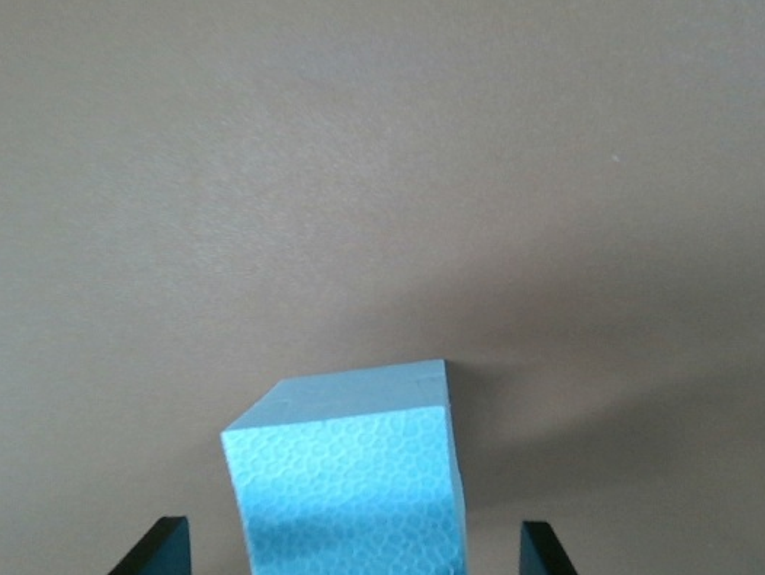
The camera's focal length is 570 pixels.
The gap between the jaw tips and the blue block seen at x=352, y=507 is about 28 mm.
